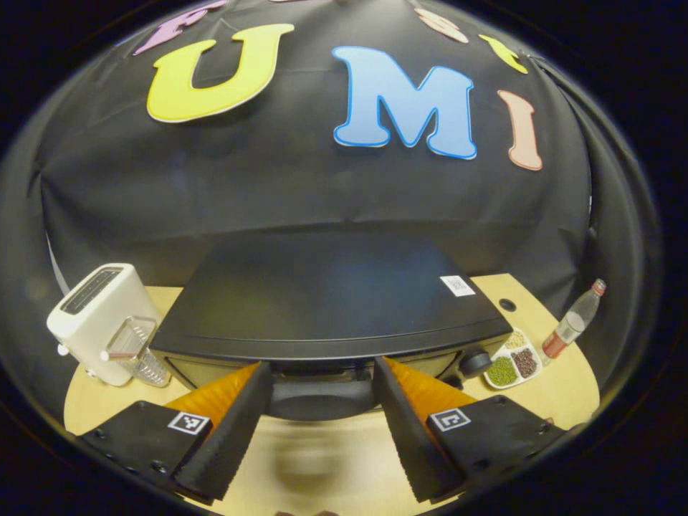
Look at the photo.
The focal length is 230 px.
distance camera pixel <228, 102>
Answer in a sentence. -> I'd say 11.7 in.
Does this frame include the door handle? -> yep
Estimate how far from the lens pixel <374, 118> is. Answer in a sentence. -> Pixel <374, 118> sits about 14.7 in away.
